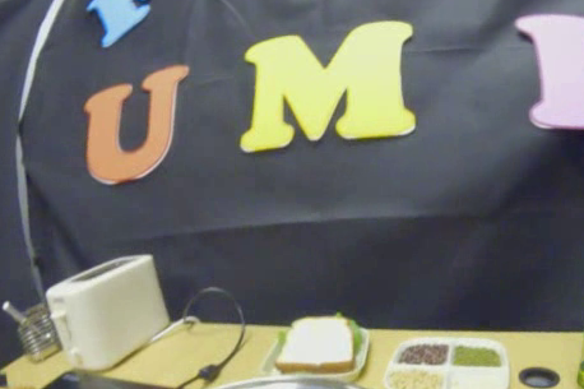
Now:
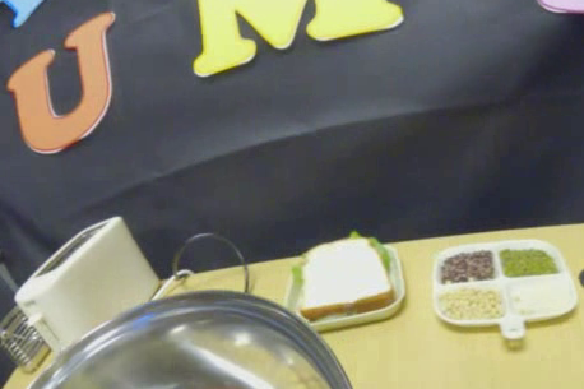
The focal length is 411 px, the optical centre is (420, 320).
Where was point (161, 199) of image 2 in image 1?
[191, 253]
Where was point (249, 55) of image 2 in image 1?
[286, 140]
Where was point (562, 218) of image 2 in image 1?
[524, 327]
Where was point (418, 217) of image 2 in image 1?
[401, 313]
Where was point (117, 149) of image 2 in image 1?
[164, 197]
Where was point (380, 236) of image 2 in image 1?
[361, 321]
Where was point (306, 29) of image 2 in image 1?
[336, 126]
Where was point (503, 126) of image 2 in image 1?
[486, 238]
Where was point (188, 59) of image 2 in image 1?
[238, 132]
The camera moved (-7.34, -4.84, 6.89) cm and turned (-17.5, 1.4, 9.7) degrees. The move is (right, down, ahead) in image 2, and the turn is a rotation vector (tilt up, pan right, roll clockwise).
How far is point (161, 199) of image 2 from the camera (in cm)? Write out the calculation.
Same point in image 1: (191, 253)
Lens distortion: too large to triangulate
Estimated depth ≈ 62.7 cm
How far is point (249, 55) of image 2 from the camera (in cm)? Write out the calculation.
Same point in image 1: (286, 140)
Lens distortion: too large to triangulate
Estimated depth ≈ 46.9 cm
